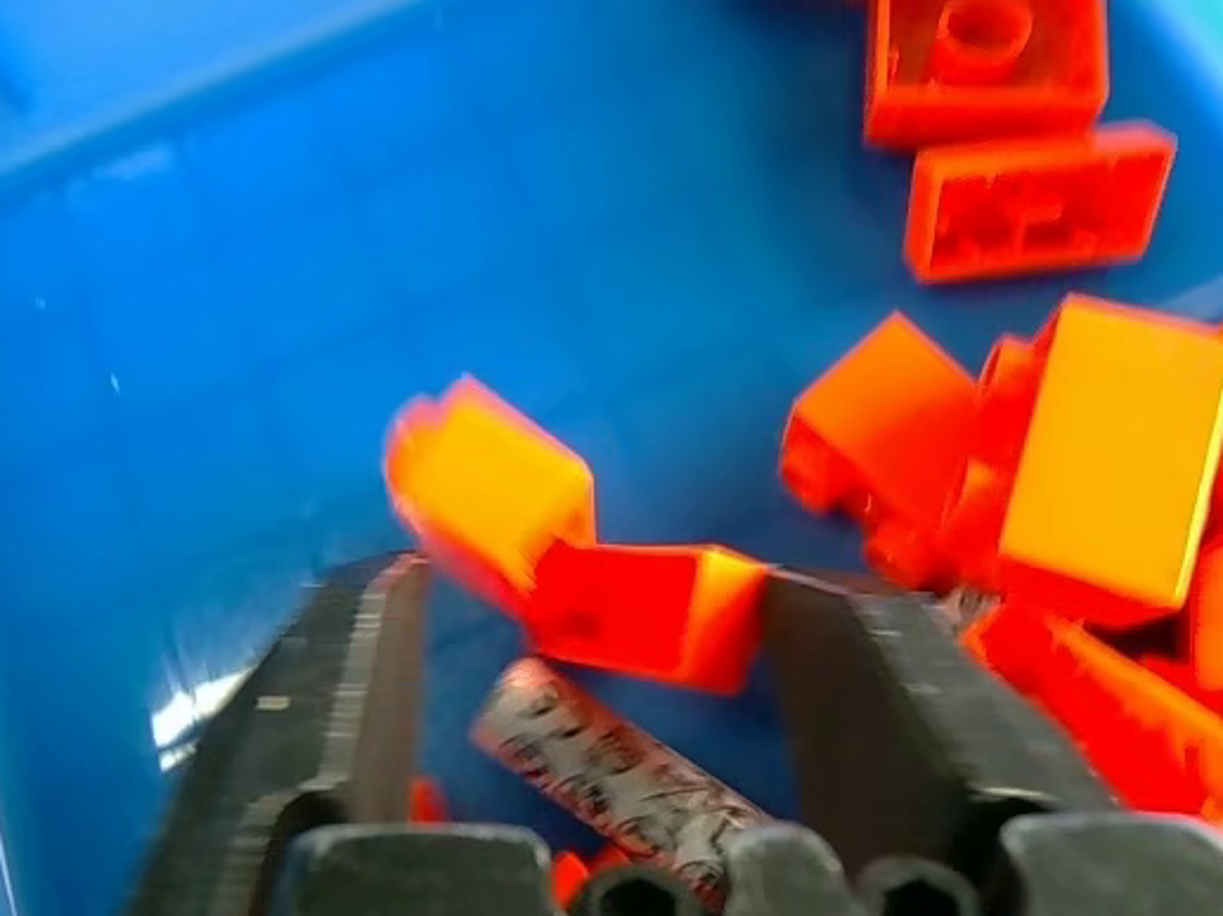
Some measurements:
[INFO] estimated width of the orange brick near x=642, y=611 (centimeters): 1.5
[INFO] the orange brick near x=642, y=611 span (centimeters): 2.8
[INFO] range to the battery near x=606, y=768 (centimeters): 11.2
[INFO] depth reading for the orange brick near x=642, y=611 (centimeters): 10.5
